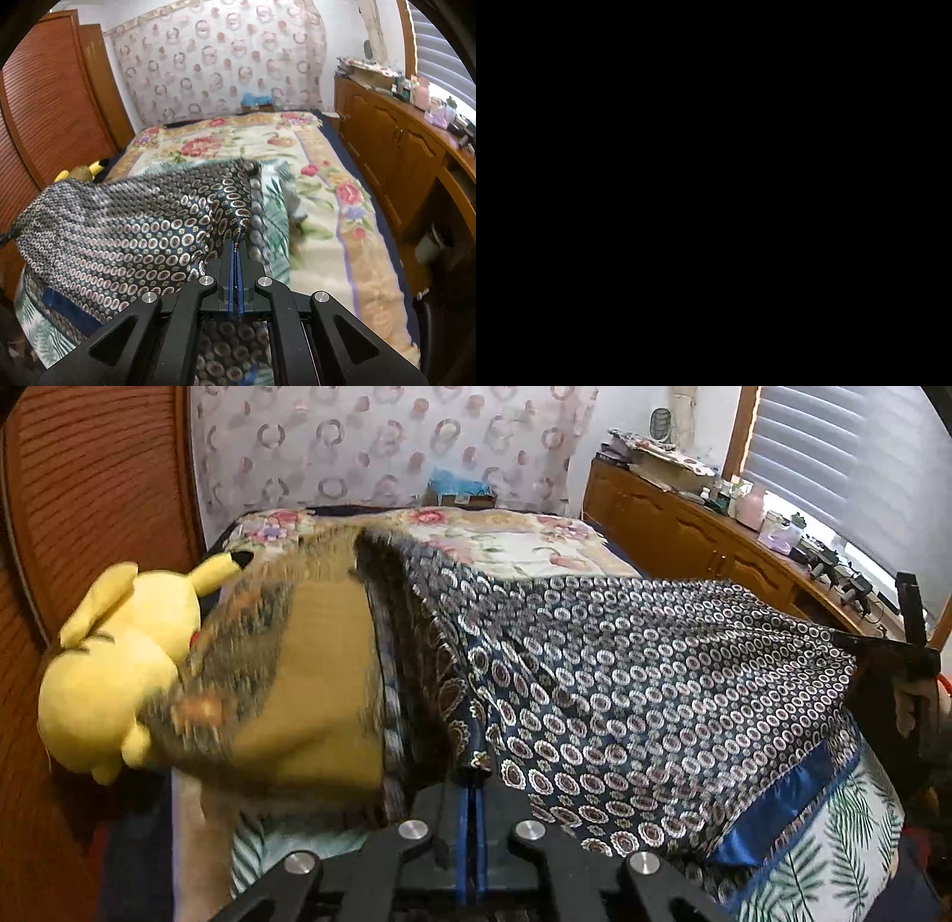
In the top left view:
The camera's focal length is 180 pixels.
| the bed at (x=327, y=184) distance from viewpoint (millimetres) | 635 |
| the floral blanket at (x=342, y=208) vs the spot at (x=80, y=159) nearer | floral blanket at (x=342, y=208) |
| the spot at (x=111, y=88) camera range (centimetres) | 140.3 |
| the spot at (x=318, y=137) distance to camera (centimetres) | 91.1 |
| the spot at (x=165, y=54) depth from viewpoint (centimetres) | 140.2 |
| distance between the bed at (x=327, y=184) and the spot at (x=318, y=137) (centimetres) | 41.5 |
